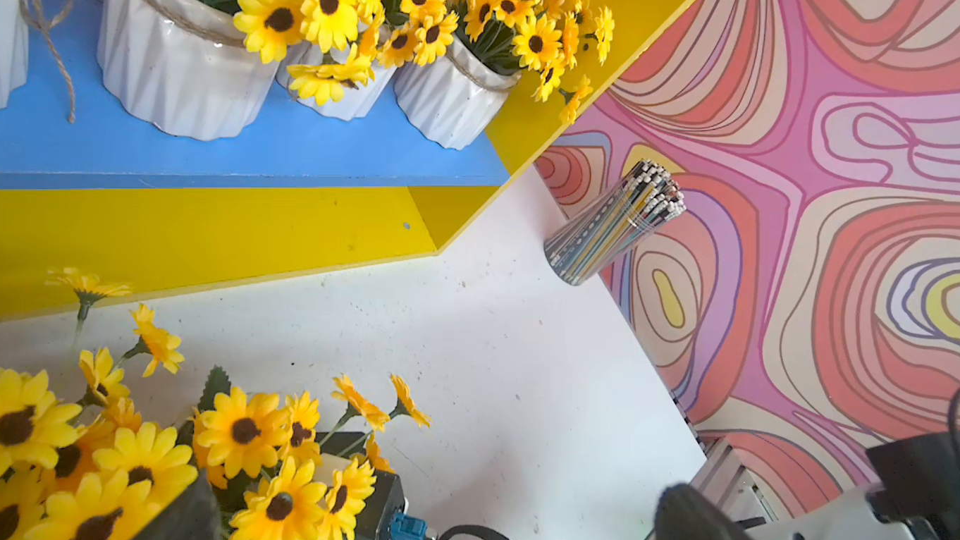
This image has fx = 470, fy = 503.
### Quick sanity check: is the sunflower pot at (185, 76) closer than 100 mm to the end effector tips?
No.

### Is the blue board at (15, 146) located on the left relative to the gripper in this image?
Yes.

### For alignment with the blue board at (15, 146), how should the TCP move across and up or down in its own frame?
It's 19.4 cm left and 2.6 cm up.

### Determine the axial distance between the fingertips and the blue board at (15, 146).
Around 15.2 cm forward.

